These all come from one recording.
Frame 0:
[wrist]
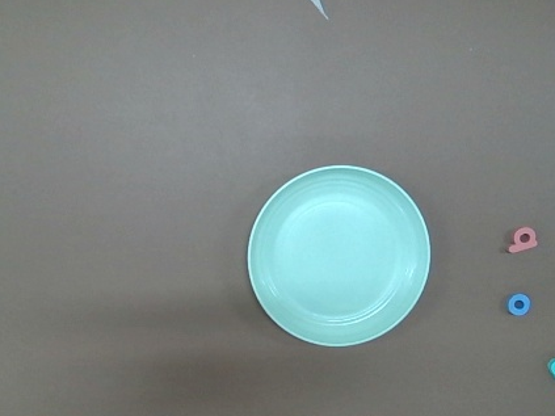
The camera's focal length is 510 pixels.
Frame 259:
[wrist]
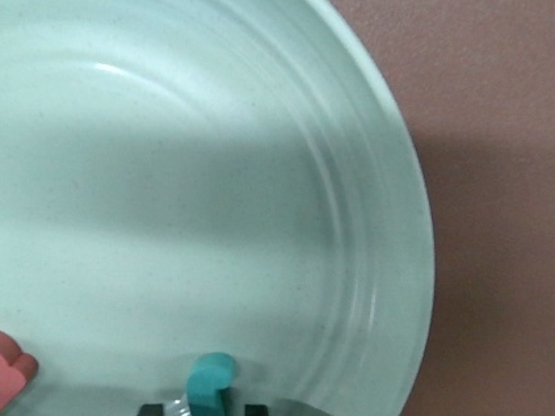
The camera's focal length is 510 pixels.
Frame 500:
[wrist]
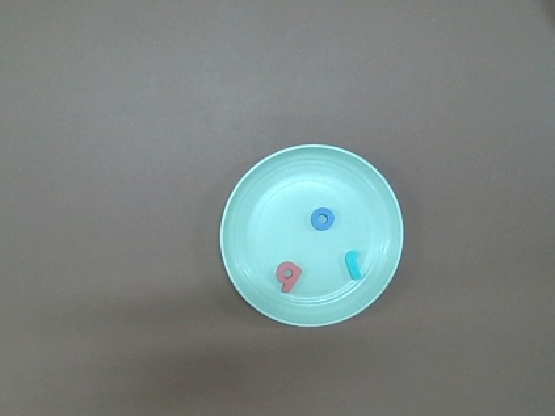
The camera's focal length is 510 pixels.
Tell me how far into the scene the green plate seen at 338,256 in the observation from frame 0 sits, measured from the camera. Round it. The green plate seen at 338,256 in the observation from frame 0 appears at a camera distance of 58 cm.
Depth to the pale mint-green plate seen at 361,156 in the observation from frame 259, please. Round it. The distance between the lens and the pale mint-green plate seen at 361,156 in the observation from frame 259 is 13 cm.
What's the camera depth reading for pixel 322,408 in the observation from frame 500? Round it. From the lens, pixel 322,408 in the observation from frame 500 is about 59 cm away.
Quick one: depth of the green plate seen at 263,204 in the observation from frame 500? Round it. Seen from the camera, the green plate seen at 263,204 in the observation from frame 500 lies at a depth of 56 cm.
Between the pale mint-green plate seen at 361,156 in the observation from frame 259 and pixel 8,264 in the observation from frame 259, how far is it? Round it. The 3D distance between pixel 8,264 in the observation from frame 259 and the pale mint-green plate seen at 361,156 in the observation from frame 259 comes to 11 cm.
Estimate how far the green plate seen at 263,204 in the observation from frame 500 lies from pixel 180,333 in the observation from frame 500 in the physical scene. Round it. The distance separating pixel 180,333 in the observation from frame 500 and the green plate seen at 263,204 in the observation from frame 500 is roughly 18 cm.
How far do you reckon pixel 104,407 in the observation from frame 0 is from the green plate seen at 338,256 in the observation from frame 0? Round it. From pixel 104,407 in the observation from frame 0 to the green plate seen at 338,256 in the observation from frame 0 it is 32 cm.
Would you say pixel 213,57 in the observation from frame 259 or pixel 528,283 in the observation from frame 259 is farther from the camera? Of the two, pixel 213,57 in the observation from frame 259 and pixel 528,283 in the observation from frame 259, the farther is pixel 528,283 in the observation from frame 259.
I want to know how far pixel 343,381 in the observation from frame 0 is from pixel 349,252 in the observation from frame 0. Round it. Measured in 3D, the distance from pixel 343,381 in the observation from frame 0 to pixel 349,252 in the observation from frame 0 is 15 cm.
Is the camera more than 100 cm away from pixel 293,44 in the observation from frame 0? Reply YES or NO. NO
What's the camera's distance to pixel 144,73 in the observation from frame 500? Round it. Pixel 144,73 in the observation from frame 500 has a depth from the camera of 55 cm.
